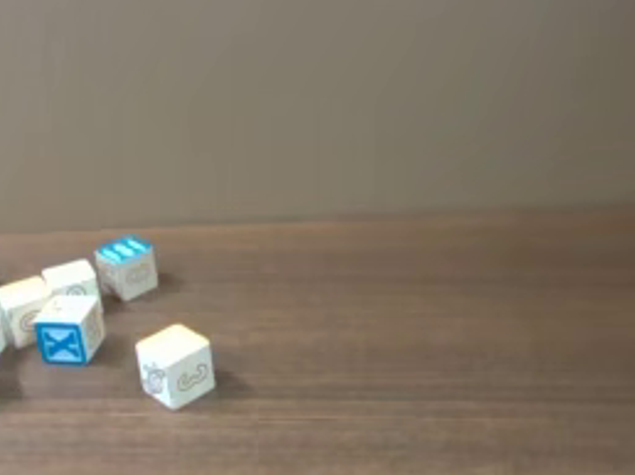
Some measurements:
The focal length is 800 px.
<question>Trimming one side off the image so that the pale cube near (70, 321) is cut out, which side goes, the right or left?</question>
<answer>left</answer>
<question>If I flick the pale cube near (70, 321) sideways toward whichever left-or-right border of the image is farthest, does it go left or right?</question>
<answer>right</answer>
